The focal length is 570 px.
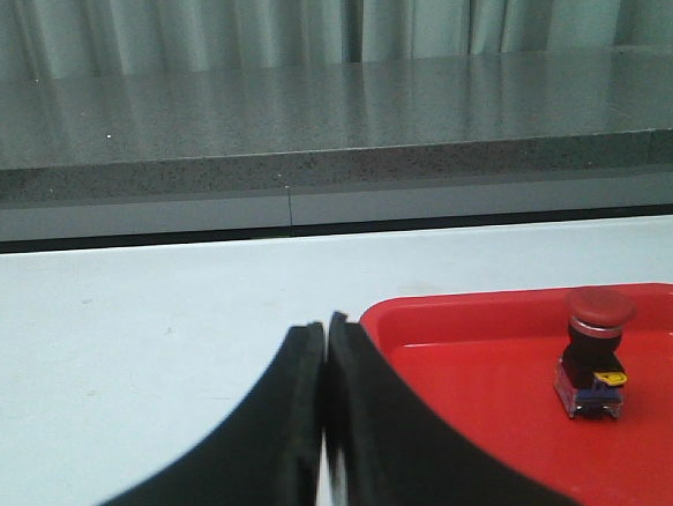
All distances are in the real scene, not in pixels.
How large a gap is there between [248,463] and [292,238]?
564mm

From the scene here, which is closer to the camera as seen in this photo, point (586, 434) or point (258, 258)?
point (586, 434)

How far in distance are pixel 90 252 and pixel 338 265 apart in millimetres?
269

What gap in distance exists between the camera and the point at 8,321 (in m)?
0.49

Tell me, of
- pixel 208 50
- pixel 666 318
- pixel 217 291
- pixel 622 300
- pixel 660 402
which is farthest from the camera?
pixel 208 50

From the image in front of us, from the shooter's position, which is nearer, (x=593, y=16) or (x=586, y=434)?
(x=586, y=434)

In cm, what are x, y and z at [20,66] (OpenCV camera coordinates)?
(-59.0, -34.8, 104.7)

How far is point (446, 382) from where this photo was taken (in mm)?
394

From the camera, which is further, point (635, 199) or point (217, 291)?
point (635, 199)

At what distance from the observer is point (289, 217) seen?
2.016ft

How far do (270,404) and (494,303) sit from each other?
37.2 cm

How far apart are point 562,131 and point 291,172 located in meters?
0.28

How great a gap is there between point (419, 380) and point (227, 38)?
836mm

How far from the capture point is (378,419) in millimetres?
76

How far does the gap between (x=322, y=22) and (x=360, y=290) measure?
0.67 m

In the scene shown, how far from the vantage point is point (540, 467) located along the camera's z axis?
329 millimetres

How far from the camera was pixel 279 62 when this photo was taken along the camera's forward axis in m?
1.03

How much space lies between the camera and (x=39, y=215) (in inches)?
23.63

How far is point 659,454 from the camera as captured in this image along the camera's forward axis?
0.33 meters

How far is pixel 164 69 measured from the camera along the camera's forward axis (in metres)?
1.06

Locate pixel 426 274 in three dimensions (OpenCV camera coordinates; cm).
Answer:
(8.4, 2.0, 53.5)

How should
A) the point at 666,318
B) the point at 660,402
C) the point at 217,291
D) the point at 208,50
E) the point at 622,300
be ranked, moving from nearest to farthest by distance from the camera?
1. the point at 622,300
2. the point at 660,402
3. the point at 666,318
4. the point at 217,291
5. the point at 208,50

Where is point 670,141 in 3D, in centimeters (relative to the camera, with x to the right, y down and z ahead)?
(33.3, -11.2, 57.7)
